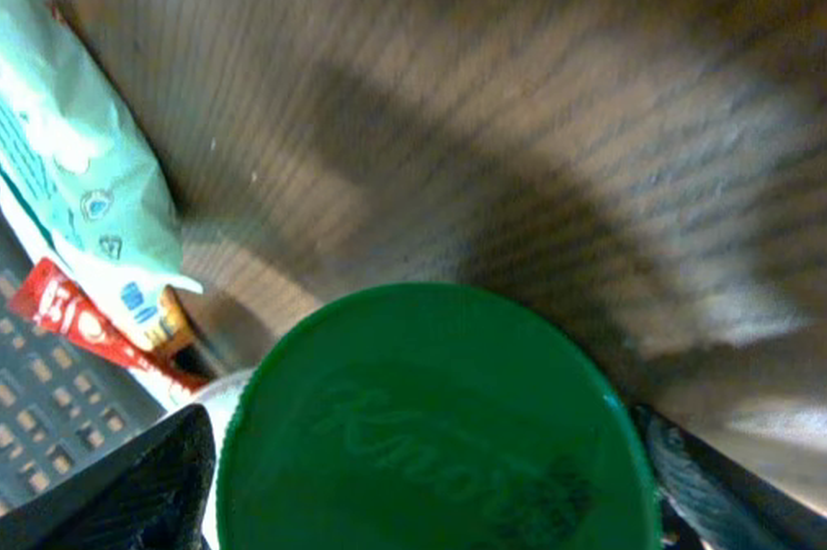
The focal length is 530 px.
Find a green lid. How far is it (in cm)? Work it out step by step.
Position in the image: (430, 438)
Edge pixels: (234, 419), (626, 419)
Size in the image = 626 - 234 = 392 px
Real size ≈ 5.9 cm
Depth = focal length * real size / size in the image = 530 * 5.9 / 392 = 8.0 cm
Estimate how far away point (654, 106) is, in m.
0.063
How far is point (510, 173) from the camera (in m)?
0.084
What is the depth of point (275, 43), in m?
0.106
